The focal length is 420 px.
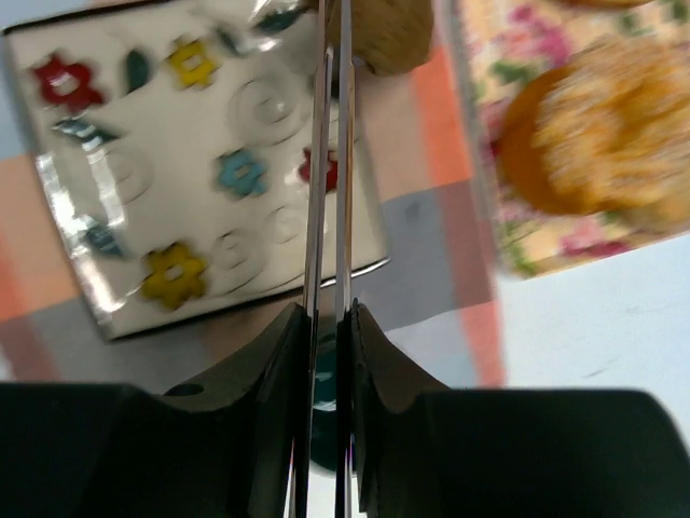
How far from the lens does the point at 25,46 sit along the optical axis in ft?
0.858

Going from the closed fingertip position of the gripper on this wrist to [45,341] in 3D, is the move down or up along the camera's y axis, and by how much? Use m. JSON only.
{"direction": "down", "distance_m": 0.037}

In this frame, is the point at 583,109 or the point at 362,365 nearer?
the point at 362,365

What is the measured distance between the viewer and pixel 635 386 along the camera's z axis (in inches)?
15.85

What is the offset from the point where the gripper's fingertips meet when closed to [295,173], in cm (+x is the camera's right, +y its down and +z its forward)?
(-3.0, -8.4, 15.8)

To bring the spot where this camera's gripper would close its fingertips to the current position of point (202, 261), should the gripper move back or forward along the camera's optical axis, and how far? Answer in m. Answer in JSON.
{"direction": "forward", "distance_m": 0.153}

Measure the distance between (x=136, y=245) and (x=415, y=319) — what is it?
21.8cm

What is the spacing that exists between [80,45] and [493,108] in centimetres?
29.9

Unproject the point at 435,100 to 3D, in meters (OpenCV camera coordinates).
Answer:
(0.069, -0.127, 0.326)

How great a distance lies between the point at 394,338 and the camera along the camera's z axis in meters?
0.344

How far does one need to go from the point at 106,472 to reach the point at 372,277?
0.994 feet

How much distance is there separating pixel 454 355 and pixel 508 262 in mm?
90

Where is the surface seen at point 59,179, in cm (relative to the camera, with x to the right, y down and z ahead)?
(-18.7, -5.6, 27.3)

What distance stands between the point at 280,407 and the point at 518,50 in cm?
34.9

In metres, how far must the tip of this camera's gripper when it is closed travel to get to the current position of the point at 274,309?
0.173

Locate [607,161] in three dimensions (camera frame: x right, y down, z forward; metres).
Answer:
(0.172, -0.068, 0.275)

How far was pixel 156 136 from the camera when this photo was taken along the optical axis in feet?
0.944

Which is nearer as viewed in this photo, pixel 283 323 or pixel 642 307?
pixel 283 323

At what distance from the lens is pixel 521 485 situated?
0.098ft

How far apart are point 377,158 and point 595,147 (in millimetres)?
147

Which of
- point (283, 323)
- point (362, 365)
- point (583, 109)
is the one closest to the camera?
point (362, 365)

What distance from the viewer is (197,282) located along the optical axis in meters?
0.302

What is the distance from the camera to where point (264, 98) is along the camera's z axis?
0.974ft

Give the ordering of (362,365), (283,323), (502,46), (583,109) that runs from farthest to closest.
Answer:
(502,46)
(583,109)
(283,323)
(362,365)

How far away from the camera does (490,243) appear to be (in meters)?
0.350

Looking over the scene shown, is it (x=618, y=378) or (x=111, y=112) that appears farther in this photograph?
(x=618, y=378)

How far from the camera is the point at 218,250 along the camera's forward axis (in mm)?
304
